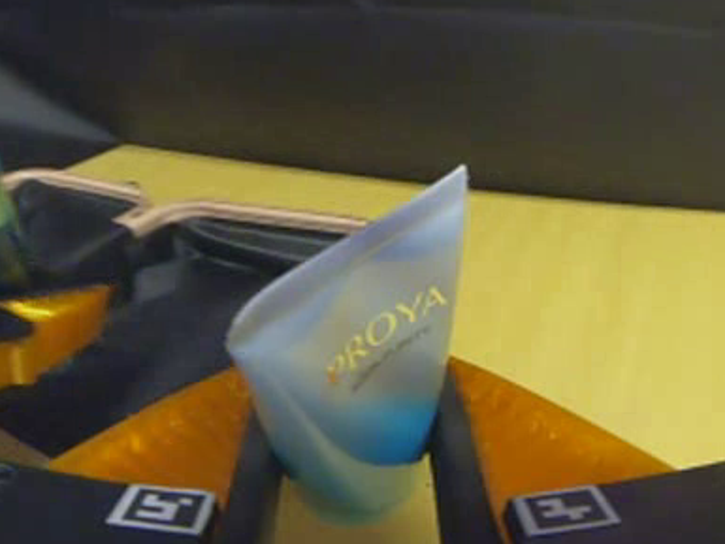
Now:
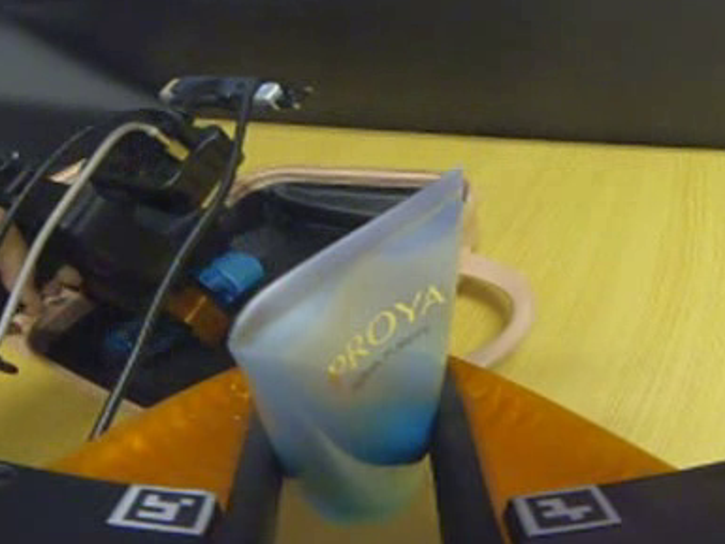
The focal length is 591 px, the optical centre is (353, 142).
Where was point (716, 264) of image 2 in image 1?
[653, 322]
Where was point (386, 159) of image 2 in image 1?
[308, 199]
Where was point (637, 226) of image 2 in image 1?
[570, 280]
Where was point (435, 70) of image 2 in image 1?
[372, 108]
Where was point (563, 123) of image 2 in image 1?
[501, 170]
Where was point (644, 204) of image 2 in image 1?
[580, 257]
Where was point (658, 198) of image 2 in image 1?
[594, 252]
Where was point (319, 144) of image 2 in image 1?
[241, 179]
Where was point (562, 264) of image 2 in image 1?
[488, 316]
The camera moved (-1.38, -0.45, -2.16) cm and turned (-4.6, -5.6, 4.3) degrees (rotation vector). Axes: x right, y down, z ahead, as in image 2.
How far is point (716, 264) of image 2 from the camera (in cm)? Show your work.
In image 1: (653, 322)
Lens distortion: too large to triangulate
Depth ≈ 37.8 cm
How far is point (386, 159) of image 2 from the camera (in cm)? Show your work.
In image 1: (308, 199)
Lens distortion: too large to triangulate
Depth ≈ 63.9 cm
